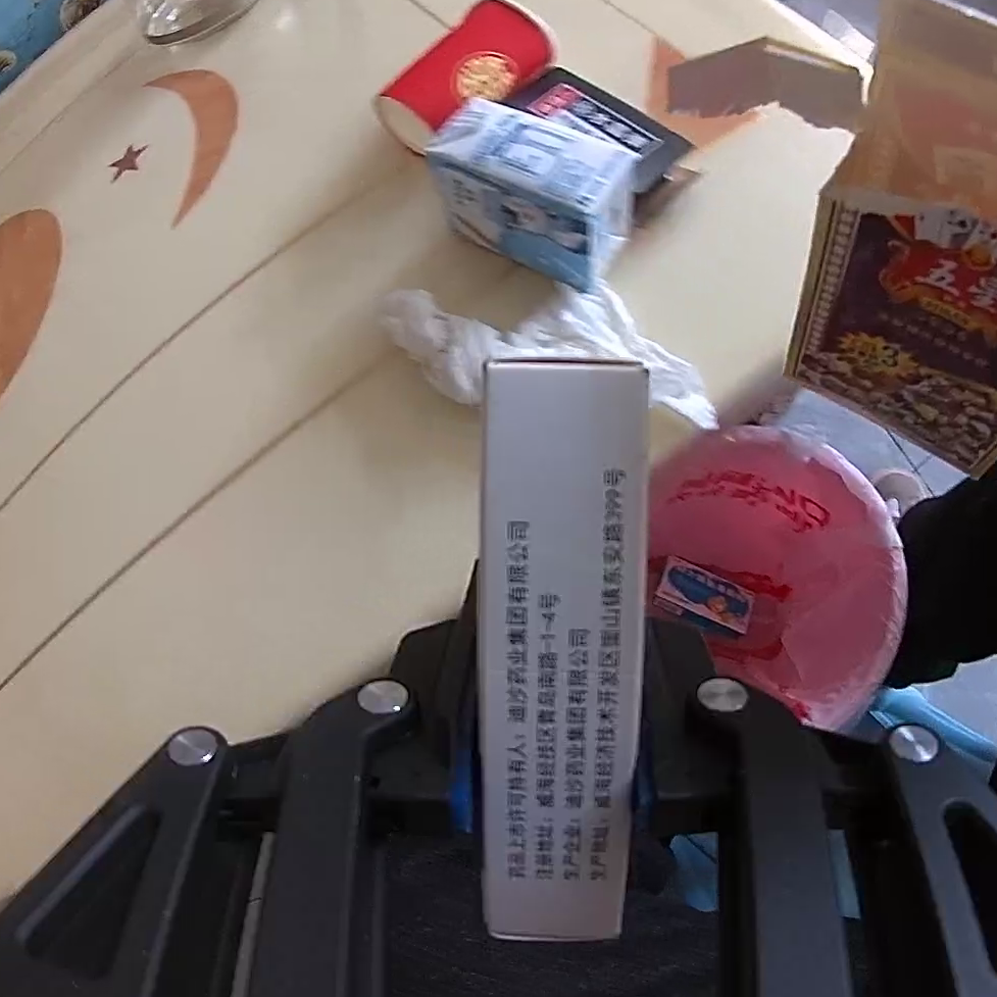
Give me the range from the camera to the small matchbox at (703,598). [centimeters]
It's about 65.8 cm away.

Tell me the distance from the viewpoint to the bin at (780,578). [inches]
About 25.5 in.

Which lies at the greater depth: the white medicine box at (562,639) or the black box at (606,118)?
The black box is further away.

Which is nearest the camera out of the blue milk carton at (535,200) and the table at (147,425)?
Looks like the blue milk carton.

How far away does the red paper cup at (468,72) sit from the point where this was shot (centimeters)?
Somewhere near 28.4 cm.

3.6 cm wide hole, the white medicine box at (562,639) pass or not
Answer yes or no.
Yes.

